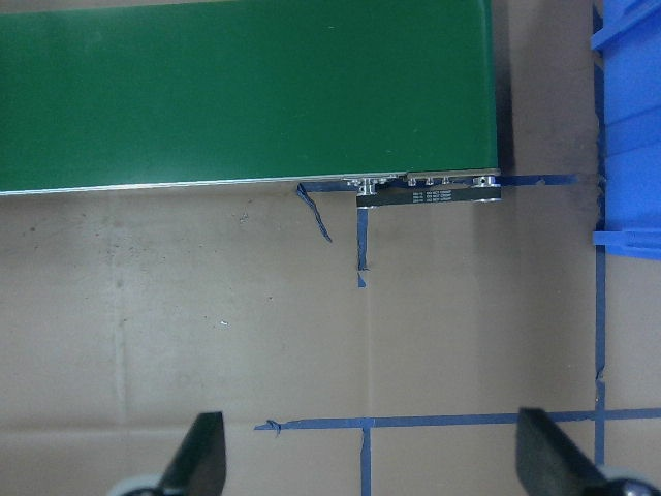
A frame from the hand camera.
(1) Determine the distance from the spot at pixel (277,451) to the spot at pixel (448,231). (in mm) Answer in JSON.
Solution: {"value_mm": 282}
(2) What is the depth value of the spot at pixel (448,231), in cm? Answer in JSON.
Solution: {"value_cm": 48.0}
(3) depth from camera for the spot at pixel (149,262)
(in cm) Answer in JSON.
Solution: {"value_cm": 48.2}
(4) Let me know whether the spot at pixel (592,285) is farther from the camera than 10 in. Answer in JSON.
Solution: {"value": true}
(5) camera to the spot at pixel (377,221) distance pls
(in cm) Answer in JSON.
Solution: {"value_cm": 48.0}
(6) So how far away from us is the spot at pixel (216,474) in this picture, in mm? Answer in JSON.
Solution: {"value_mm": 136}
